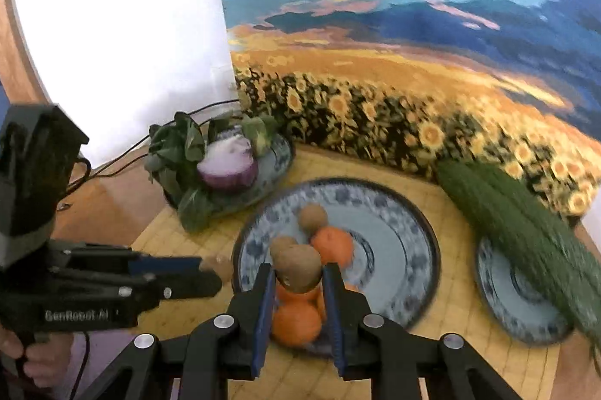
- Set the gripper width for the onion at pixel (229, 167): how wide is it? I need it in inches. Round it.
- about 2 in
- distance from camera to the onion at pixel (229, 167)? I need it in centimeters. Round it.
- about 25 cm
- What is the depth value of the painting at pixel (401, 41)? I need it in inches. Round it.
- about 8 in
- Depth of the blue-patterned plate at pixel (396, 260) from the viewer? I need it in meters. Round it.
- about 0.21 m
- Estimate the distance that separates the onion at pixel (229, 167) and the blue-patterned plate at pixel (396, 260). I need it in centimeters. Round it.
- about 18 cm
